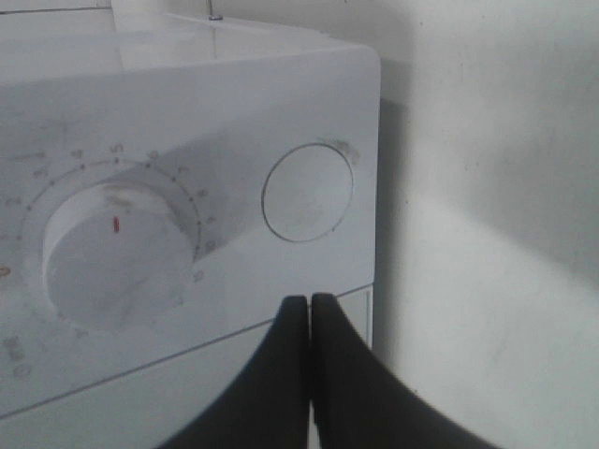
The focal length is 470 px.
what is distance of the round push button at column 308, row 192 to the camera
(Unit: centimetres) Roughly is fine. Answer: about 15 cm
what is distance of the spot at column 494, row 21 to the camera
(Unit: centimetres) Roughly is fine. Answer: about 13 cm
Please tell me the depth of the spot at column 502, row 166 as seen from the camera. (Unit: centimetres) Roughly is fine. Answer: about 13 cm
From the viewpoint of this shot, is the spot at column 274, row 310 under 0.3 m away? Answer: yes
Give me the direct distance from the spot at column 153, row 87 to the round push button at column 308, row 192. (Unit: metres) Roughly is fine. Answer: about 0.06 m
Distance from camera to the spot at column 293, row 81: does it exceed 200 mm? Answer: no
